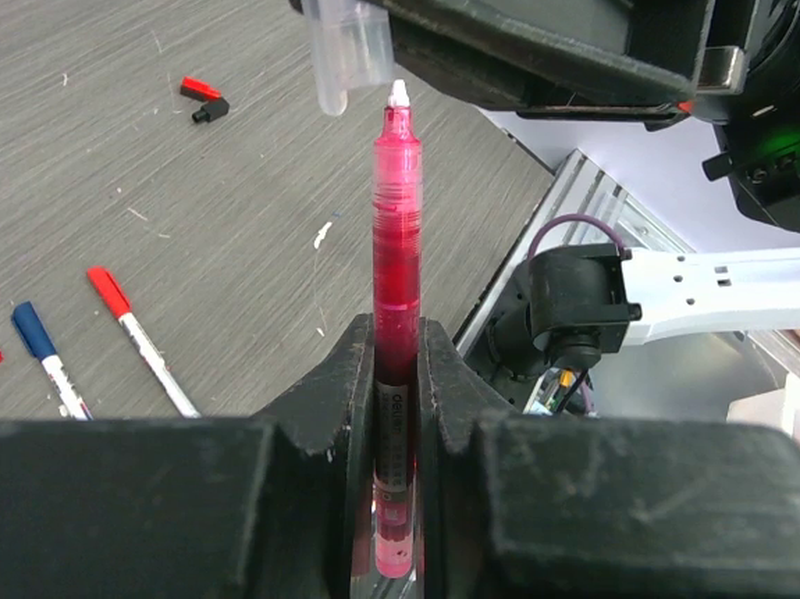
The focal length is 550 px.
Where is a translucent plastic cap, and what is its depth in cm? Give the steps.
Pixel: (351, 46)
Edges: (309, 24), (383, 11)
Apparent size = √((383 − 309)² + (24 − 11)²) = 75 px
Actual size ≈ 1.3 cm
Distance from the camera = focal length × actual size ÷ apparent size = 550 × 1.3 ÷ 75 = 9.5 cm
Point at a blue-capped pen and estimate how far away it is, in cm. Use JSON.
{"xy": [27, 321], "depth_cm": 35.4}
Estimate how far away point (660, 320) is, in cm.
37.7
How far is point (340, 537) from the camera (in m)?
0.071
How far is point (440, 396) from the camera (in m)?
0.091
